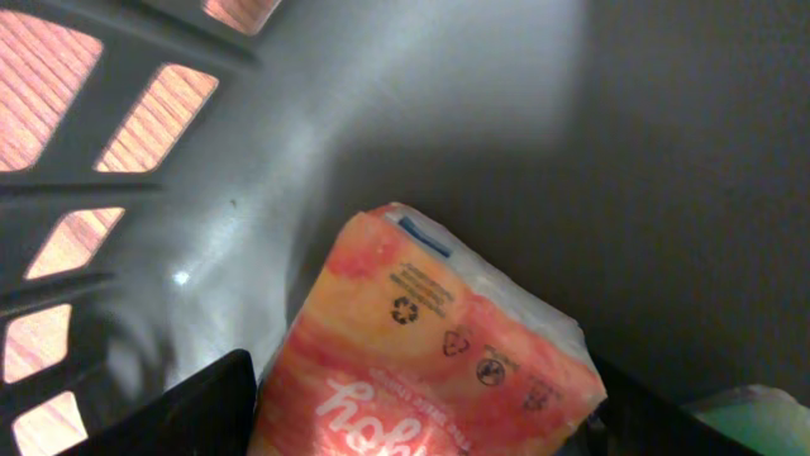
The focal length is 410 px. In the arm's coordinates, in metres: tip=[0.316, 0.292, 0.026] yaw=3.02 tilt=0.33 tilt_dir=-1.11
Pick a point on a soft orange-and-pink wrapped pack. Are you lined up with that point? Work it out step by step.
Soft orange-and-pink wrapped pack: pixel (430, 355)
Where the gripper would land: (403, 373)
Offset right in the picture ≈ 0.009 m
Offset up in the picture ≈ 0.017 m
Picture right, in the arm's axes = (cos(yaw), sin(yaw)) = (cos(3.02), sin(3.02)) = (-0.993, 0.121)
Picture up, in the arm's axes = (-sin(yaw), cos(yaw)) = (-0.121, -0.993)
Move = offset right × picture right + offset up × picture up = 0.009 × (-0.993, 0.121) + 0.017 × (-0.121, -0.993) = (-0.011, -0.016) m
New position = tip + move = (0.316, 0.292) + (-0.011, -0.016) = (0.305, 0.276) m
Distance to move = √((-0.011)² + (-0.016)²) = 0.019 m
Lined up (within 0.02 m)? 0.019 < 0.02, so yes
